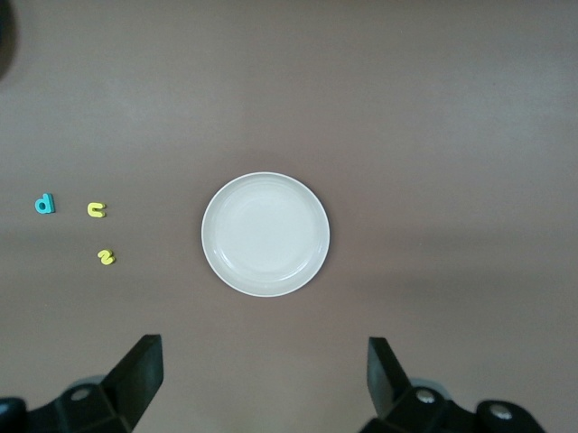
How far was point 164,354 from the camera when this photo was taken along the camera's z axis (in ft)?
1.980

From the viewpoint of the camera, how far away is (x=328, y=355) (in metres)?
0.596

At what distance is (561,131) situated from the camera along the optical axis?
1.728 feet

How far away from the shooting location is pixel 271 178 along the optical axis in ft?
1.758

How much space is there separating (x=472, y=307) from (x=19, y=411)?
2.014 ft

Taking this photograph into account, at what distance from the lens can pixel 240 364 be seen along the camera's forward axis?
60.3cm

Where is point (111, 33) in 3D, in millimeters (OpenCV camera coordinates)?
(-269, -276, 517)

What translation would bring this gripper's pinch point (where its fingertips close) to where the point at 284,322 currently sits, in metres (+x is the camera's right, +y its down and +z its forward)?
(0.000, 0.117, 0.425)

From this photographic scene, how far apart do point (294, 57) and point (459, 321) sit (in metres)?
0.500

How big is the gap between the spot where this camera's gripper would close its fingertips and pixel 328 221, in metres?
0.403

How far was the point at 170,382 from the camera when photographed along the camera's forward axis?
2.010 ft

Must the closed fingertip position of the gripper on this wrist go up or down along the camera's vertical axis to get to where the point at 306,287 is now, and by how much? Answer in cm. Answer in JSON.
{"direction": "down", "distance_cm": 5.5}

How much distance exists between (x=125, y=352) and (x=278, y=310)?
0.281 meters

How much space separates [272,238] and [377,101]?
0.266 m

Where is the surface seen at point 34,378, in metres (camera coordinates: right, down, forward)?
(-0.457, 0.286, 0.617)

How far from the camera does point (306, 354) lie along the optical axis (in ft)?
1.958

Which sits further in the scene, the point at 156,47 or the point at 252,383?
the point at 252,383

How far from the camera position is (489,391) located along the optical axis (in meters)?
0.598

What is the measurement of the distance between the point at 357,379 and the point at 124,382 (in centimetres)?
56.1

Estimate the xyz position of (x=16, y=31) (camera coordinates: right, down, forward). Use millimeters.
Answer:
(-412, -280, 521)

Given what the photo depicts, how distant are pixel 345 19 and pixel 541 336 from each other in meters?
0.600

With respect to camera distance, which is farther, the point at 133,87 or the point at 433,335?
the point at 433,335

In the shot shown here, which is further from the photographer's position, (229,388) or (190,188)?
(229,388)

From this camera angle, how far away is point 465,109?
524mm

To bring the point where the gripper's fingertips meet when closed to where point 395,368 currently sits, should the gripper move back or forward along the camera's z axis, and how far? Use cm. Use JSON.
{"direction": "back", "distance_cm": 4.3}
